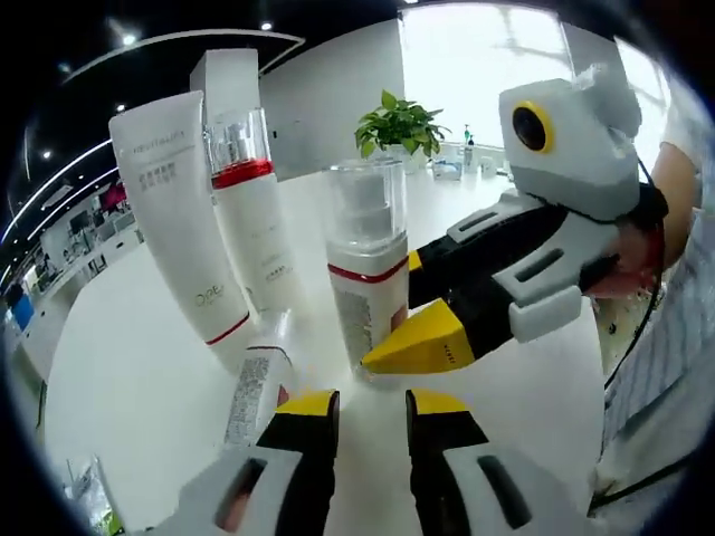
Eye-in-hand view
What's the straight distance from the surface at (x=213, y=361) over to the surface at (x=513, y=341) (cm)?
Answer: 21.7
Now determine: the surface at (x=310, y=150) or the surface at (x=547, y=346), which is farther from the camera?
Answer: surface at (x=310, y=150)
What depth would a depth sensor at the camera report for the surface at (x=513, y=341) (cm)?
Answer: 14.3
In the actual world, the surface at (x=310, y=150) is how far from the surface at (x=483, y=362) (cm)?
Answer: 268.5
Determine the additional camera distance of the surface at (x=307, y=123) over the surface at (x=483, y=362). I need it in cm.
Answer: 196.1
